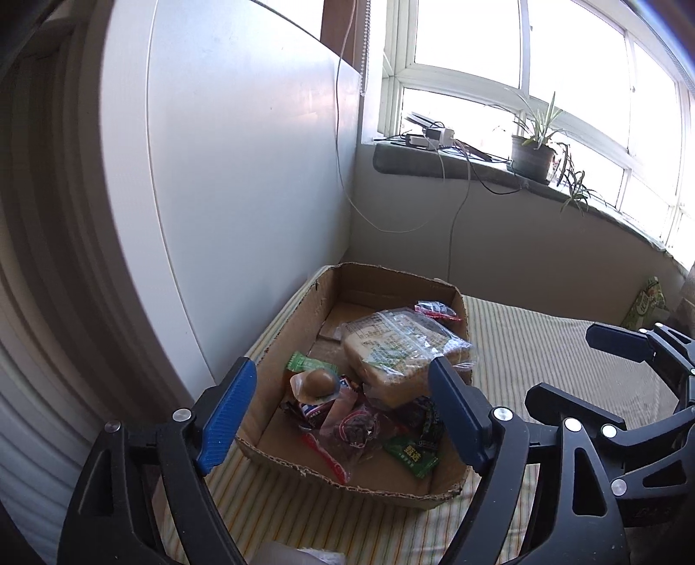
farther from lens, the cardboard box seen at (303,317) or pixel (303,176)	Pixel (303,176).
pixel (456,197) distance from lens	0.630m.
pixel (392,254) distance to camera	0.770m.
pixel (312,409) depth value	0.206m.
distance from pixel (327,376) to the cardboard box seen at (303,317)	0.075m.
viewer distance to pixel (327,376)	0.224m.
